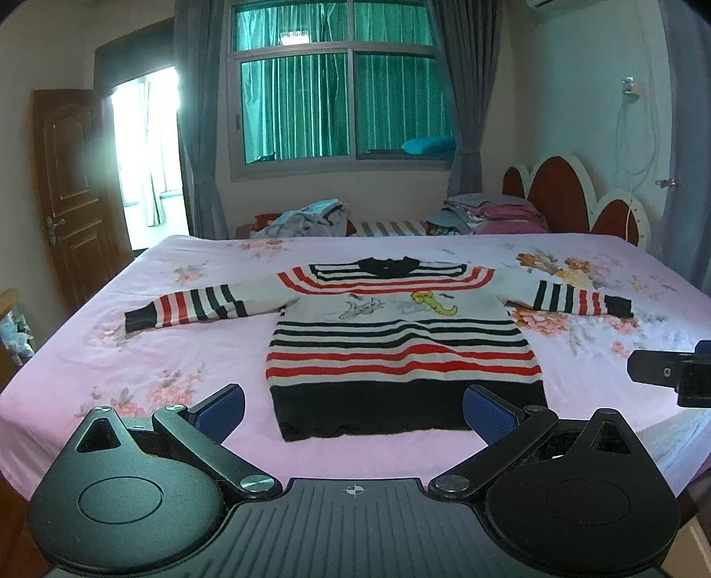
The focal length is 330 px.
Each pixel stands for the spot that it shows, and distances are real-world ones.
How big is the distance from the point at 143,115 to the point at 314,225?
309.4cm

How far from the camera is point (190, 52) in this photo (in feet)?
4.92

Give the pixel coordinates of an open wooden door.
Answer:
(75, 191)

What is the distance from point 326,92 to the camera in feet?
6.86

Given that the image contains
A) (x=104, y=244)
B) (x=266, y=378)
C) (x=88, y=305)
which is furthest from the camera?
(x=104, y=244)

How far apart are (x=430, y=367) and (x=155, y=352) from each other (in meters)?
0.46

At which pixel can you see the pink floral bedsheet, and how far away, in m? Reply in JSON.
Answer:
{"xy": [177, 351], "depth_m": 0.510}

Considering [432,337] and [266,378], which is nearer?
[266,378]

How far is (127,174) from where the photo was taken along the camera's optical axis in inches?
125.66

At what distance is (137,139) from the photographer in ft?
9.86

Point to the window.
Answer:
[342, 89]

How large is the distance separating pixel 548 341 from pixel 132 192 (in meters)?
4.48

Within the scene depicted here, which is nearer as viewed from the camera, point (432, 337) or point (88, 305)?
point (432, 337)

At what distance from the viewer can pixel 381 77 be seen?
206.6cm

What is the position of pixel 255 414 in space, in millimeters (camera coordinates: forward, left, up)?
(399, 129, -137)

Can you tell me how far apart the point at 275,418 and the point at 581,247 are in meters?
1.09

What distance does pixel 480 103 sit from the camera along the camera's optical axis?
194.4 centimetres

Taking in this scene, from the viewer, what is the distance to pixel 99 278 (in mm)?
1980

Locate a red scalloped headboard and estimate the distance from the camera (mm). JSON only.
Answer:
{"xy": [559, 196], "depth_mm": 1582}

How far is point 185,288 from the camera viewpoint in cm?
71.9

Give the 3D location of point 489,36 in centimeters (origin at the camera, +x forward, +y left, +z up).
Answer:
(167.4, -97.9, 198.8)
